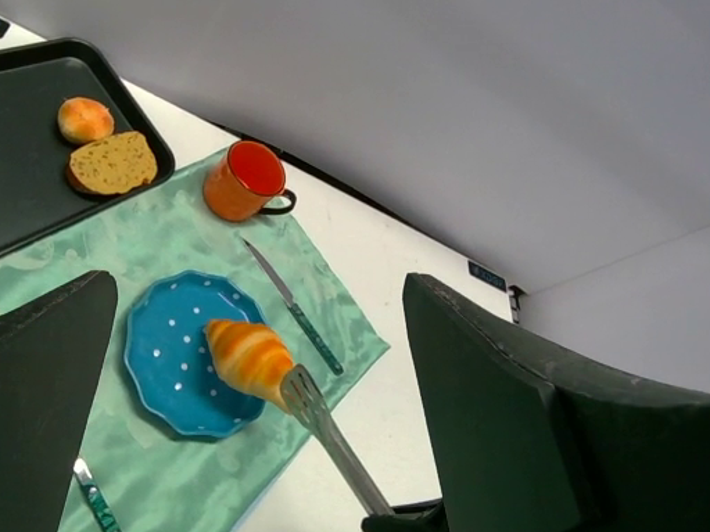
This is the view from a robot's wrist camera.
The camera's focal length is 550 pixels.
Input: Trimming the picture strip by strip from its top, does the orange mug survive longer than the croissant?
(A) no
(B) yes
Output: (A)
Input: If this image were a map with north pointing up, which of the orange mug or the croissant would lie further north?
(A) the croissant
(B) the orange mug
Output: (B)
